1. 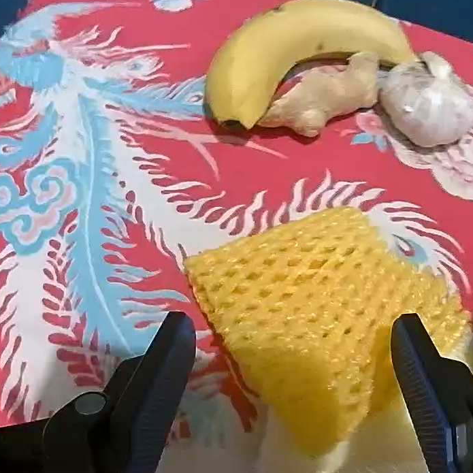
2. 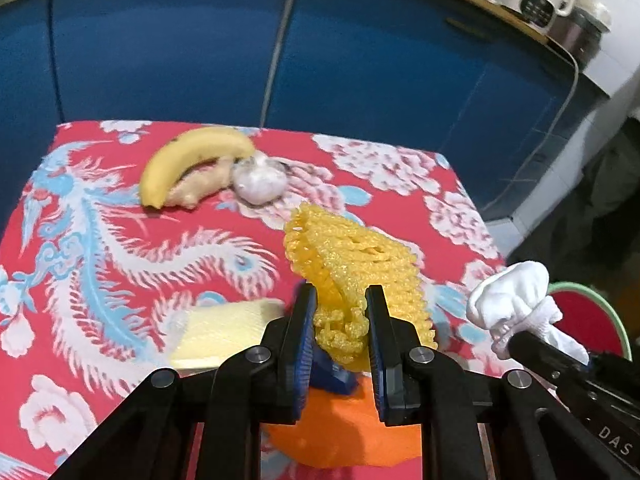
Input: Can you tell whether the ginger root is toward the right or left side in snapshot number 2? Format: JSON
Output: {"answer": "left"}
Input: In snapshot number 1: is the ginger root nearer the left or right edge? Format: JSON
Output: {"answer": "right"}
